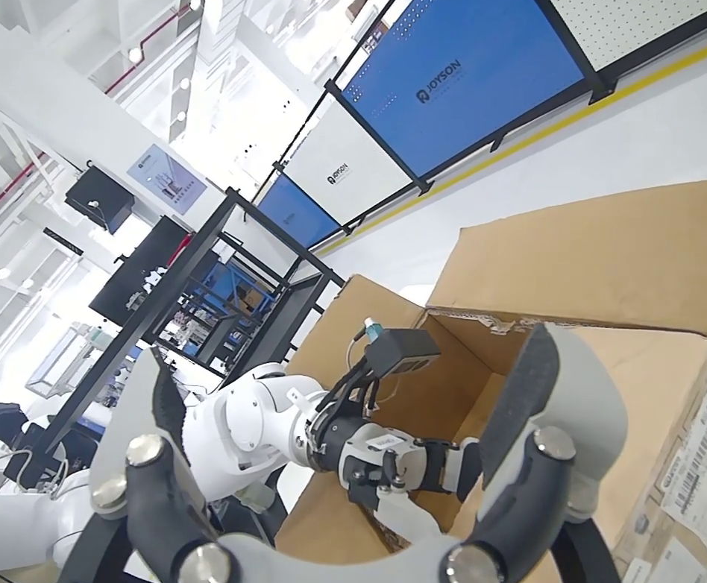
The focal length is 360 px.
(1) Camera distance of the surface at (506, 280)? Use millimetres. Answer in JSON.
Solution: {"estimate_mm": 364}
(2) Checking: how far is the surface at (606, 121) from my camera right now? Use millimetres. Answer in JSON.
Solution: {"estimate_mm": 1782}
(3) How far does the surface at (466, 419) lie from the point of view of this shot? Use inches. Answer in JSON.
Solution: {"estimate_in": 18.9}
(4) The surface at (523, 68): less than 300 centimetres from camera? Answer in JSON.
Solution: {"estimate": true}
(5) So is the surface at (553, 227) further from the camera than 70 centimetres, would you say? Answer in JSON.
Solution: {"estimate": false}
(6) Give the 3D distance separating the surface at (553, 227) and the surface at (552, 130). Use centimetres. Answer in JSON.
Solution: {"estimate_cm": 227.2}
